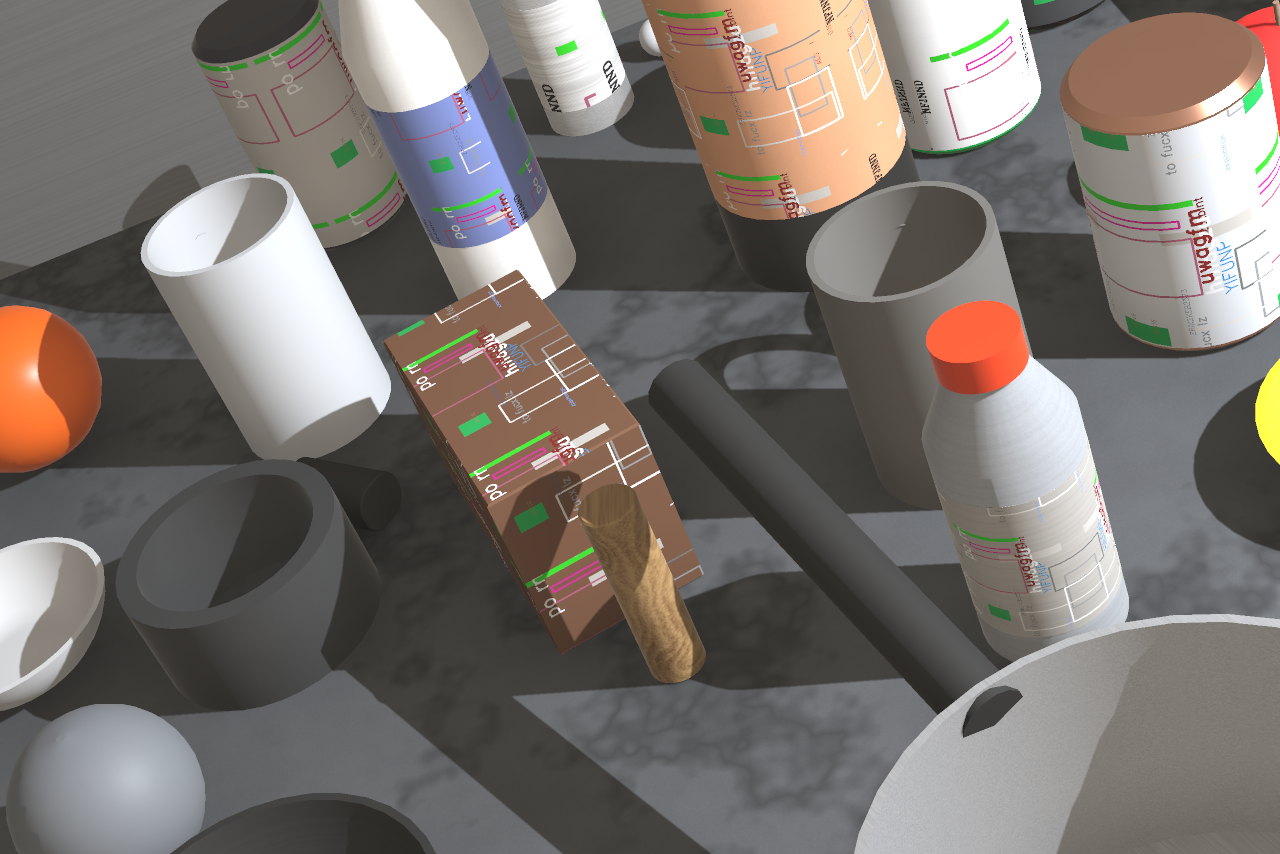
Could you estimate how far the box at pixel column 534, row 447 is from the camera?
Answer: The box at pixel column 534, row 447 has a depth from the camera of 0.790 metres.
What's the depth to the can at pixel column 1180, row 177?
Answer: The estimated depth of the can at pixel column 1180, row 177 from the camera is 0.778 metres.
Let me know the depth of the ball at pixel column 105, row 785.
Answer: Judging by eye, the ball at pixel column 105, row 785 is 0.755 metres from the camera.
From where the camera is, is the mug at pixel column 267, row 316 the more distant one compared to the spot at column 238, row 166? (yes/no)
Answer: no
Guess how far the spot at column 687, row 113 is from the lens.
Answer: Relative to the camera, the spot at column 687, row 113 sits at a depth of 0.912 metres.
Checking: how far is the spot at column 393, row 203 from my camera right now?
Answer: Judging by eye, the spot at column 393, row 203 is 1.095 metres from the camera.
